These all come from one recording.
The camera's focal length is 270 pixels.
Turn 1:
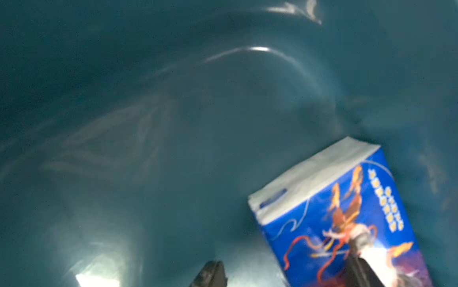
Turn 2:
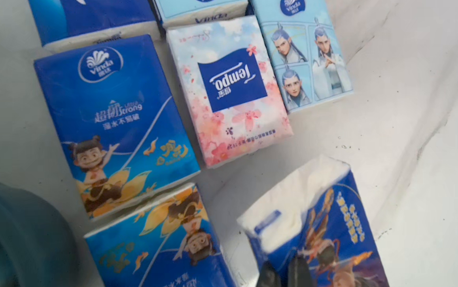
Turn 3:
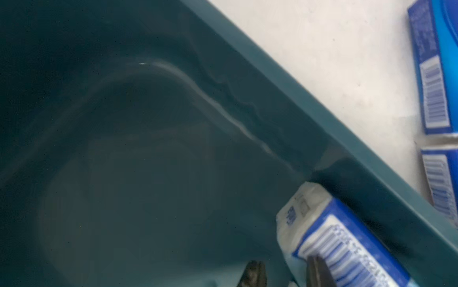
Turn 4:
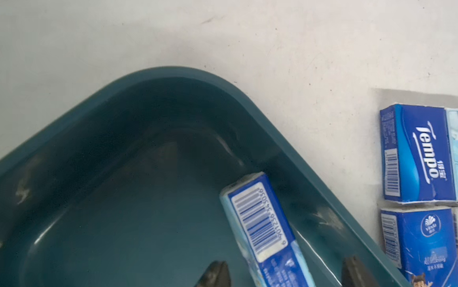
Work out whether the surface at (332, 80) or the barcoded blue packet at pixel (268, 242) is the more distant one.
surface at (332, 80)
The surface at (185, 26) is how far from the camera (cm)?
20.1
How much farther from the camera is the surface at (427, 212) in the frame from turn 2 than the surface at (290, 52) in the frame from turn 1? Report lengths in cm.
9.0
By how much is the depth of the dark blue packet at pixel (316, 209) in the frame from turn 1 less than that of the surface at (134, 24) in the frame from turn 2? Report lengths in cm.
5.2
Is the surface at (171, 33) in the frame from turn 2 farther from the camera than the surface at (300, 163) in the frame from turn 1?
yes
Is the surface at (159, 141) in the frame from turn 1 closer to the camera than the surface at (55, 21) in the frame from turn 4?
yes
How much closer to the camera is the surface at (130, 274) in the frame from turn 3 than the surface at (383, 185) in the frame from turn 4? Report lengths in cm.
7.1
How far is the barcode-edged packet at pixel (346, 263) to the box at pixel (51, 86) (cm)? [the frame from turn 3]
13.9
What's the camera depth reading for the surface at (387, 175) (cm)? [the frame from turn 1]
9.1
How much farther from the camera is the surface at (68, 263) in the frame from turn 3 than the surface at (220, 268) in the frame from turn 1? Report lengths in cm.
4.0
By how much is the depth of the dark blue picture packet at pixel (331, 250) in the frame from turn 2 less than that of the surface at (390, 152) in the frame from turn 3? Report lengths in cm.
4.2
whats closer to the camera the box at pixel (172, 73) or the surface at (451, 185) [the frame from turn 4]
box at pixel (172, 73)
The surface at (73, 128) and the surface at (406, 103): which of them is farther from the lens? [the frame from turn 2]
surface at (406, 103)
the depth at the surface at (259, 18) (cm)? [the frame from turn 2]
15.3
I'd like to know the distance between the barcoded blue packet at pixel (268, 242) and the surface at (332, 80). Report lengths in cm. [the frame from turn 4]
13.5
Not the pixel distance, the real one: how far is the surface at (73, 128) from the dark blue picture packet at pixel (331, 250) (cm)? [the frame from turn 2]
11.9
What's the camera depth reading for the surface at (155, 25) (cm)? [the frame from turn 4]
19.9
